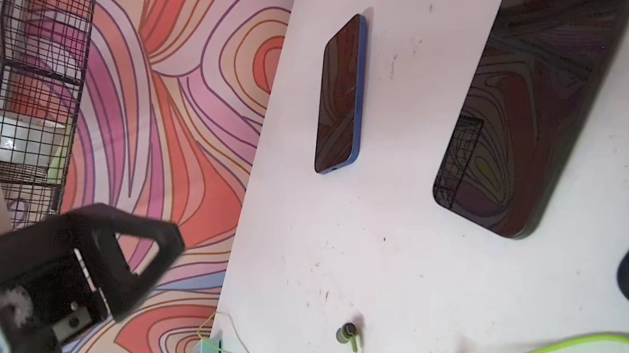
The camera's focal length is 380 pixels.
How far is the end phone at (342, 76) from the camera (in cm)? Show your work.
Actual size ≈ 15.4 cm
Edge pixels: (336, 169), (347, 21)
Size in the image = sqrt((347 - 336)^2 + (169 - 21)^2) = 148 px
Depth = focal length * actual size / size in the image = 380 * 15.4 / 148 = 39.5 cm
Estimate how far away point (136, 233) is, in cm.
20.9
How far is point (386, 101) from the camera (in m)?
0.339
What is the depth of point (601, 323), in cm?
16.6
